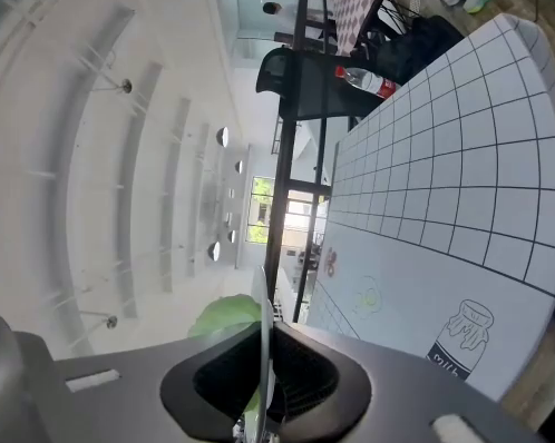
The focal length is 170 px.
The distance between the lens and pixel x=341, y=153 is 0.738 m.
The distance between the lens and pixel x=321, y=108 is 0.695 m.
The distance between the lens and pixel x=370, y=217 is 0.483 m.
